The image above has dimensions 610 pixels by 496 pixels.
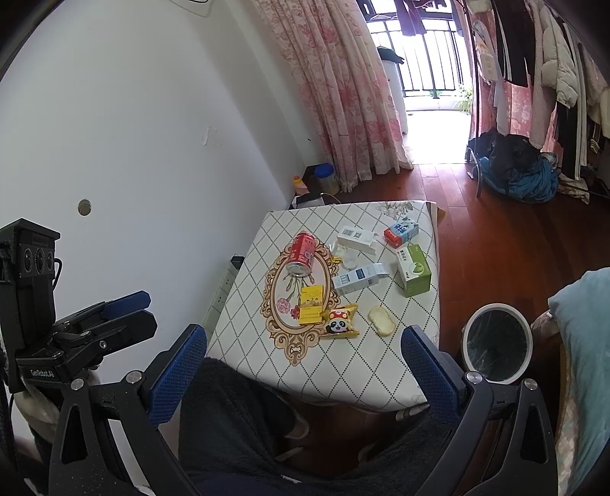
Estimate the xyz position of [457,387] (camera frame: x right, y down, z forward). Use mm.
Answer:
(53, 45, 59)

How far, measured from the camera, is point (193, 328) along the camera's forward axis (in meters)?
0.099

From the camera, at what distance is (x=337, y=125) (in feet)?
3.784

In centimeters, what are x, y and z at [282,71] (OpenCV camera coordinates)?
(-14.1, -119.9, 114.3)

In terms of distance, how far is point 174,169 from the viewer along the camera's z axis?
692 millimetres

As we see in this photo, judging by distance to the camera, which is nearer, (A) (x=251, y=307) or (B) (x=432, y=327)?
(B) (x=432, y=327)

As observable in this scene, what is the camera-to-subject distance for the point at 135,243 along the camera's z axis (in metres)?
0.574

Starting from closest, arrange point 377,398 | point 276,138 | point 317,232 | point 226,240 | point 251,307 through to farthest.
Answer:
point 377,398 < point 251,307 < point 317,232 < point 226,240 < point 276,138

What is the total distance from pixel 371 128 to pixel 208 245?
3.756ft

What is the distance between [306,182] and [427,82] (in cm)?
214.3

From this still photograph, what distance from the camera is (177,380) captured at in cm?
7.6

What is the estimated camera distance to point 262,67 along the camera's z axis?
1.112 m

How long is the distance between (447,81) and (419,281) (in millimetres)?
2906

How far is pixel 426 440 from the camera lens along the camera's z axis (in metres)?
0.259

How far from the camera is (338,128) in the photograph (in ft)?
3.829

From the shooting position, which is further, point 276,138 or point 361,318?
point 276,138

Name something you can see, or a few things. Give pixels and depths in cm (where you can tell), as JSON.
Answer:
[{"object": "blue pillow", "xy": [584, 343]}, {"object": "diamond-pattern cloth", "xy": [366, 377], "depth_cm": 40.8}, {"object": "white-rimmed bin", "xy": [498, 343]}, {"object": "red can", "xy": [302, 255], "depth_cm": 59.0}, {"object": "green box", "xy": [413, 271], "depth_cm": 43.6}, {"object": "yellow pack", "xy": [312, 305], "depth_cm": 54.7}]

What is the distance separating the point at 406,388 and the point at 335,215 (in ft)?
1.757
